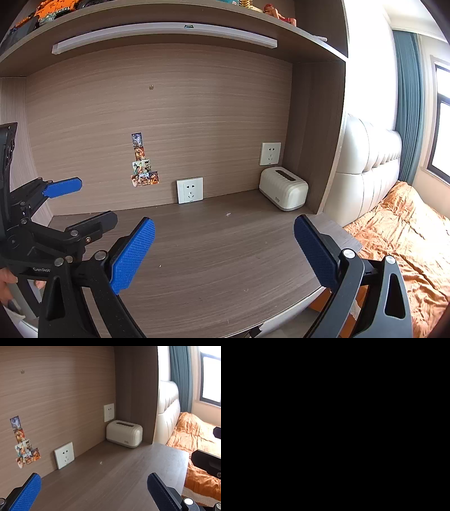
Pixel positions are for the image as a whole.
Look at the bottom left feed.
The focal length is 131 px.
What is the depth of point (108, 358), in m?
0.54
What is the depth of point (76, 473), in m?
0.47
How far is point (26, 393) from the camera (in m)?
0.32
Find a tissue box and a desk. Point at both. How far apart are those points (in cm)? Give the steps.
Tissue box: pixel (124, 434), depth ≈ 59.1 cm
Desk: pixel (93, 488), depth ≈ 39.4 cm
Gap across the image ≈ 23.0 cm
Depth gap = 59.1 − 39.4 = 19.7 cm
Distance = √(gap across the image² + depth gap²) = √(23.0² + 19.7²) = 30.3 cm
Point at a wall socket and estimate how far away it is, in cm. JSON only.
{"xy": [64, 455], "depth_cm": 48.7}
